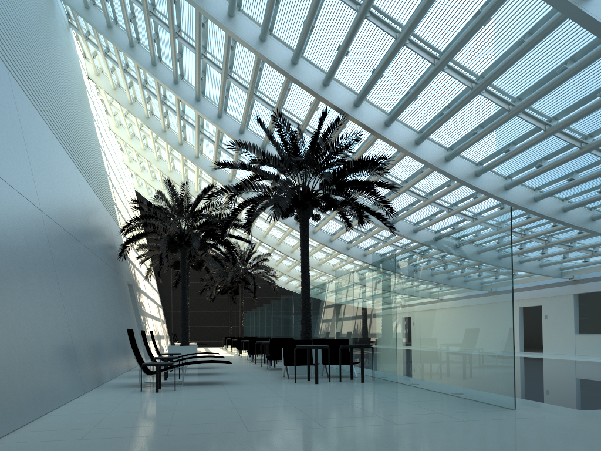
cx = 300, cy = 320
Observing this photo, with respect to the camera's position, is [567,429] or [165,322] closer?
[567,429]

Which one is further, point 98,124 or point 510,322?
point 98,124

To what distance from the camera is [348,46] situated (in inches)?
451

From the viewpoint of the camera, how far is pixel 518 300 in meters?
25.7

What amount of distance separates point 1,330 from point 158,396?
3167mm

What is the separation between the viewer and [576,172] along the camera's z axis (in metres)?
13.0

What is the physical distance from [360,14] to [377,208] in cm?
922

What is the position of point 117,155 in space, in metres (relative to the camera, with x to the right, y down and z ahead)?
(-11.17, -10.10, 31.25)

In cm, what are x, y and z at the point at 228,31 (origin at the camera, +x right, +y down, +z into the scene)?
(-181, -729, 1289)

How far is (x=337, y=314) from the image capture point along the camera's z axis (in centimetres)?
1317

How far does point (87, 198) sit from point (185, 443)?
39.3ft

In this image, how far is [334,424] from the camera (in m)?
5.72

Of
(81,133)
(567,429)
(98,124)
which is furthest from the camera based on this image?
(98,124)

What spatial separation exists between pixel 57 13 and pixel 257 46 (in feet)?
31.0

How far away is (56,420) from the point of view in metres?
6.15

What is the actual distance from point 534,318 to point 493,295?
87.7 ft

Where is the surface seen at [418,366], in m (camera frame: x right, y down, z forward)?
(2.18, 0.85, 9.43)

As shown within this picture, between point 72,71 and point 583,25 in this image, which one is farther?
point 72,71

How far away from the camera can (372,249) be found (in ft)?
81.4

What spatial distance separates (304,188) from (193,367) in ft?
21.8

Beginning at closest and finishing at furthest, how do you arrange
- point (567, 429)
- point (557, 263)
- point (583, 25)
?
point (567, 429)
point (583, 25)
point (557, 263)

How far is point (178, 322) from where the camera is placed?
42.5 metres

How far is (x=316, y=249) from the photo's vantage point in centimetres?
2879
